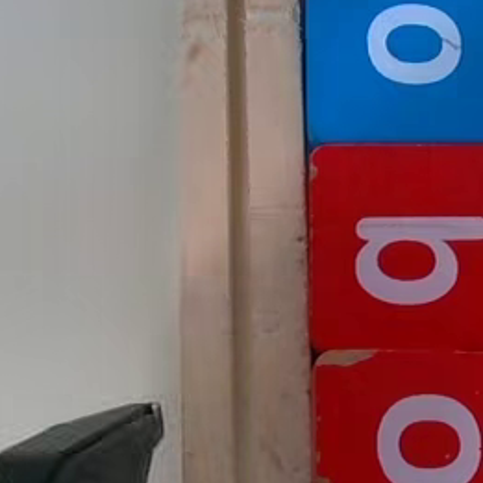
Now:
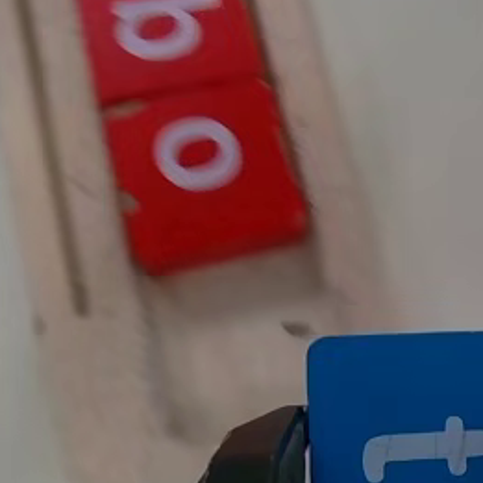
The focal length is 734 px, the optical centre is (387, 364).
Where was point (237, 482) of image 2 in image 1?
on the gripper
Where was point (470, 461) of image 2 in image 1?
out of view
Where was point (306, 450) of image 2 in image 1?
on the gripper
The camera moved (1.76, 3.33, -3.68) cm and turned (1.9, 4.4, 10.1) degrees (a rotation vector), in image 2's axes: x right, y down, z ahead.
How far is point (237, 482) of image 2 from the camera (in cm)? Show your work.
Same point in image 1: it moves with the camera, so can't triangulate
Estimated depth ~ 7.3 cm
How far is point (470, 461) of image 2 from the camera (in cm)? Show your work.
Same point in image 1: out of view, so can't triangulate
Estimated depth ~ 9.6 cm
